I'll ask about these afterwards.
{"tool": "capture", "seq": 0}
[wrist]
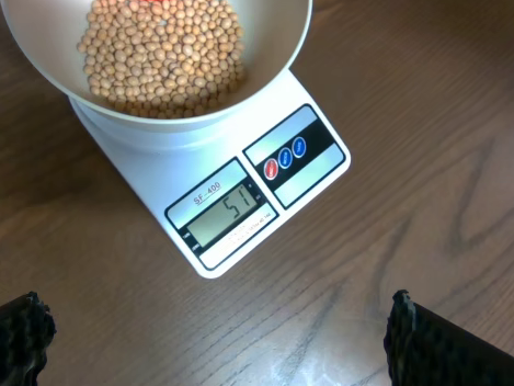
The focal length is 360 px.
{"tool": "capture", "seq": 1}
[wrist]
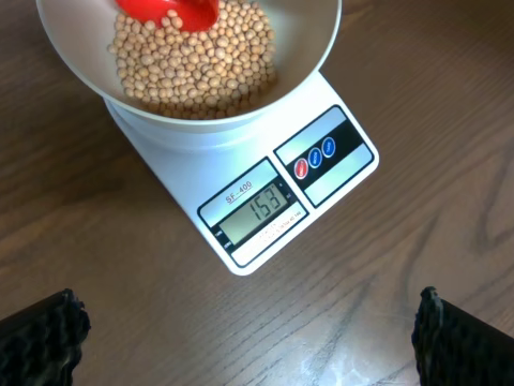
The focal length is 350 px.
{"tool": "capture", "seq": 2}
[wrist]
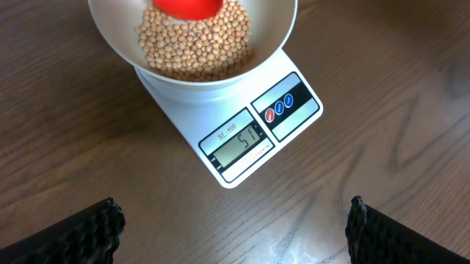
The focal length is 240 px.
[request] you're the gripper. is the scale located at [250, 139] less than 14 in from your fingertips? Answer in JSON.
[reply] {"result": true}
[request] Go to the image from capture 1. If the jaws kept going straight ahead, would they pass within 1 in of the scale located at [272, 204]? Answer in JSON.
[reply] {"result": false}
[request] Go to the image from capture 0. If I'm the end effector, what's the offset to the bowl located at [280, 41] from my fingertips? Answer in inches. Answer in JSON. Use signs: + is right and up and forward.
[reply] {"right_in": 1.4, "up_in": 2.4, "forward_in": 6.6}
